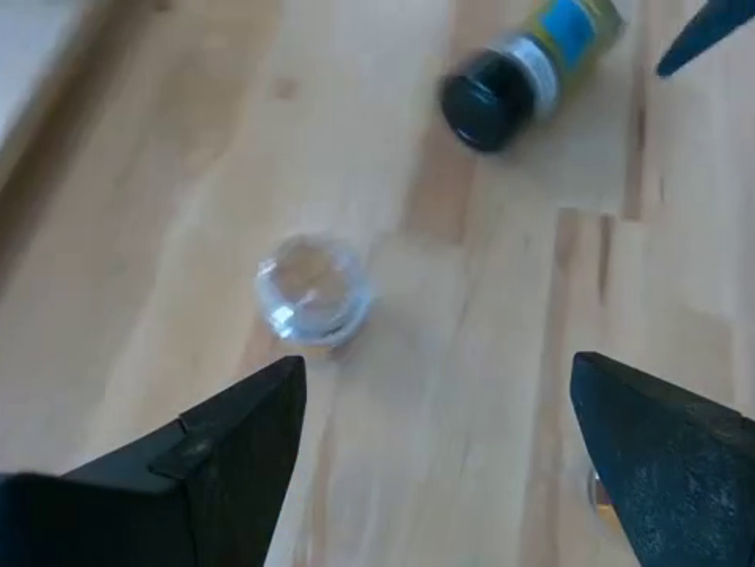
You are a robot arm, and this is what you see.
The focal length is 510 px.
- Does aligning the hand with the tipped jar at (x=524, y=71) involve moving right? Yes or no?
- Yes.
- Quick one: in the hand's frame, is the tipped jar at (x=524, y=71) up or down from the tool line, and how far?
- You'd move 2.7 inches up.
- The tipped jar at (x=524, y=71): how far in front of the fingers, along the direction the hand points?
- About 6.3 inches along the axis.
